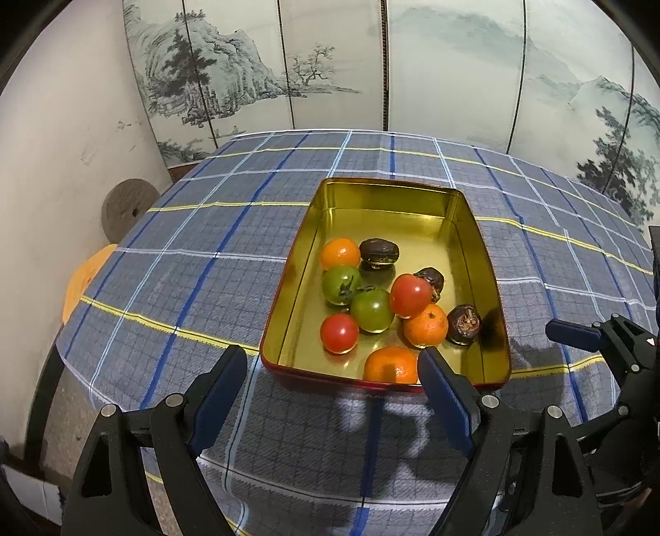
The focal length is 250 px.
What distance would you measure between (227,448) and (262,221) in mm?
275

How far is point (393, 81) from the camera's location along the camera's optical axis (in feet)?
2.16

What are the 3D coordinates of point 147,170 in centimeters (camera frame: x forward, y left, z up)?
(125.2, 122.2, 72.3)

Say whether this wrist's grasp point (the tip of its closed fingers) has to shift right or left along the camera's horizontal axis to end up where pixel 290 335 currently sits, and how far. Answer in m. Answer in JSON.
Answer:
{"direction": "left", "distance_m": 0.034}

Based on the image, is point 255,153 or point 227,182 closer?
point 227,182

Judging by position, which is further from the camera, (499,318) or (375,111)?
(375,111)

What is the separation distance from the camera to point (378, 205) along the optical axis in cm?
31.3

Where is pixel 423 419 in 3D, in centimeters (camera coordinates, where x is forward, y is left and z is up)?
(16.3, -7.1, -10.7)

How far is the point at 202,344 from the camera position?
215 mm

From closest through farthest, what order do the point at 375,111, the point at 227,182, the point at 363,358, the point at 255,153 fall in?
the point at 363,358
the point at 227,182
the point at 255,153
the point at 375,111

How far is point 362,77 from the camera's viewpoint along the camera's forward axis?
70.5cm

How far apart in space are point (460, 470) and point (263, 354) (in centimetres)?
17.2

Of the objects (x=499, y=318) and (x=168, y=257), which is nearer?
(x=499, y=318)

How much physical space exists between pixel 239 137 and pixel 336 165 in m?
0.38

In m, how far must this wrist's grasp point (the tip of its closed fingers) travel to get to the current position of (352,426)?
0.08

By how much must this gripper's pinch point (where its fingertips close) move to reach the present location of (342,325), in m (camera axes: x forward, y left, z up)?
(0.059, -0.009, -0.001)

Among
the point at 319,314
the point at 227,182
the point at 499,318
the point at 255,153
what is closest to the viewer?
the point at 499,318

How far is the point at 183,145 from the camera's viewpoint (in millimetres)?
1221

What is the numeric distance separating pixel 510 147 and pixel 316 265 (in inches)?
37.82

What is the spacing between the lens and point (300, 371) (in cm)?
14.9

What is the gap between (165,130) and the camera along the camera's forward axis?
44.49 inches

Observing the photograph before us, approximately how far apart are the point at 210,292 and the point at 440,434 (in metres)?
0.26

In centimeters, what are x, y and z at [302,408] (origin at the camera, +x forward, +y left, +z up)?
(17.7, 2.2, -10.1)

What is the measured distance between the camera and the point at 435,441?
15.0 centimetres

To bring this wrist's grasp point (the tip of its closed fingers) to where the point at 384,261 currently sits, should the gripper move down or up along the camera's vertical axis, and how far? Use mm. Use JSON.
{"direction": "up", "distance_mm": 51}

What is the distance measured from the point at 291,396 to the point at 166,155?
1.80m

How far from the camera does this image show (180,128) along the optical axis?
3.684 ft
